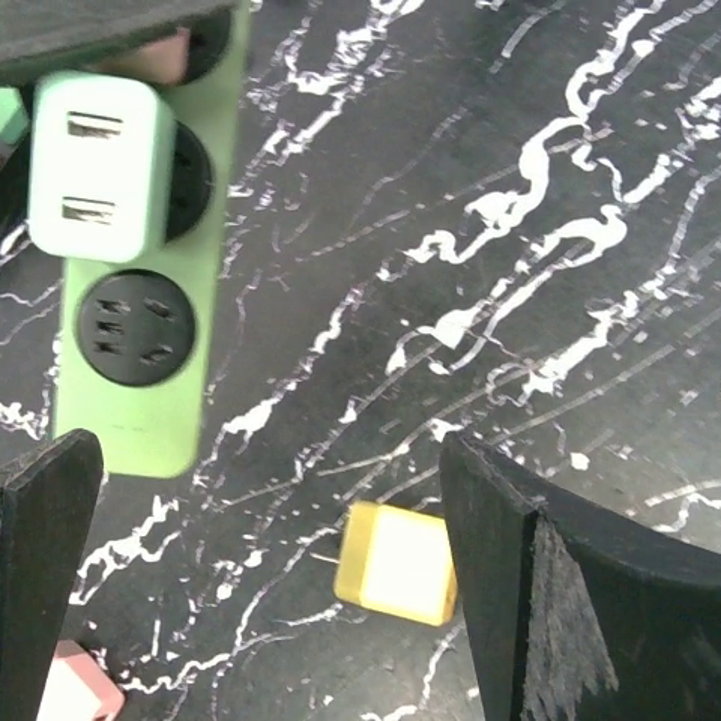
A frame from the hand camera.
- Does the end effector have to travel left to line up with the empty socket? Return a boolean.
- True
